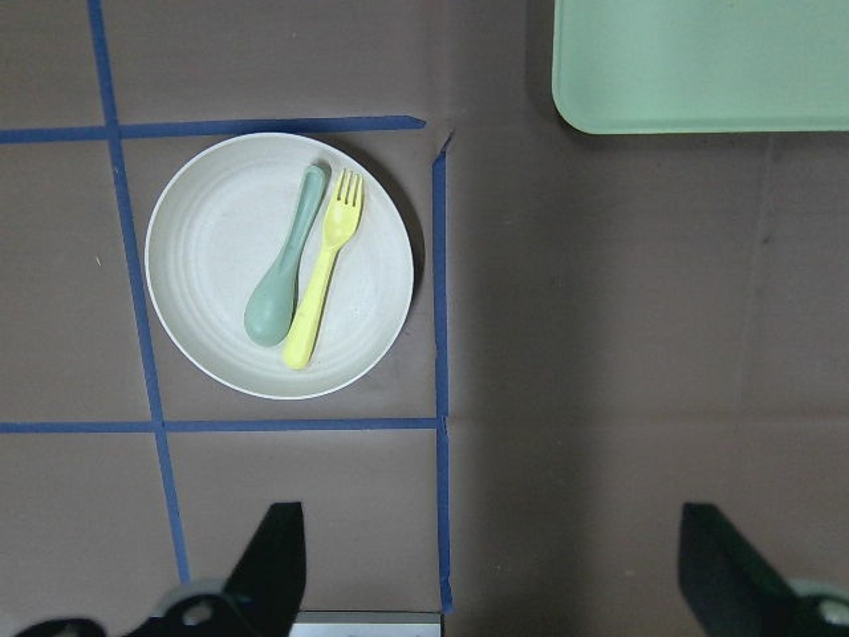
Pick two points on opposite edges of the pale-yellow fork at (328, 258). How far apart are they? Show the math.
Physical size ≈ 16.3 cm
Endpoints: (293, 369), (356, 174)
Size in the image = √((356 - 293)² + (369 - 174)²) = 205 px
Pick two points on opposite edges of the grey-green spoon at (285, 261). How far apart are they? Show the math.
Physical size ≈ 15.2 cm
Endpoints: (258, 344), (319, 163)
Size in the image = √((319 - 258)² + (344 - 163)²) = 191 px
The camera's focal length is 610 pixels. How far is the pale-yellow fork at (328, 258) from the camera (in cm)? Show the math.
Distance from the camera = focal length · physical size / size in the image = 610 · 16.3 / 205 = 48.5 cm
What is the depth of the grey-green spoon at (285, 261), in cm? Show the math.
Distance from the camera = focal length · physical size / size in the image = 610 · 15.2 / 191 = 48.5 cm
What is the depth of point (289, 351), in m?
0.490
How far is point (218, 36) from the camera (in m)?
0.441
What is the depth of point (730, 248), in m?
0.461
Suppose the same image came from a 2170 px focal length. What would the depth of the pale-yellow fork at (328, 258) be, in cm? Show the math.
Distance from the camera = focal length · physical size / size in the image = 2170 · 16.3 / 205 = 172.5 cm
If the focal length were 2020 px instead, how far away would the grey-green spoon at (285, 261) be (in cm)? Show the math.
Distance from the camera = focal length · physical size / size in the image = 2020 · 15.2 / 191 = 160.8 cm
